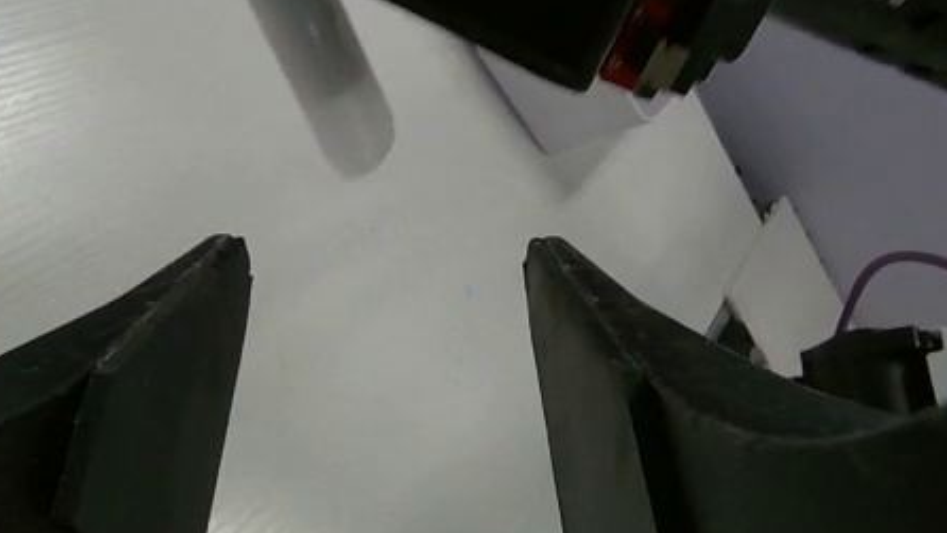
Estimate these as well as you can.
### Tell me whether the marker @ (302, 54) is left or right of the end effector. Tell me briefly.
In the photo, the marker @ (302, 54) is found to the left of the gripper.

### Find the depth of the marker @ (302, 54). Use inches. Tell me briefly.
From the lens, the marker @ (302, 54) is about 6.9 in away.

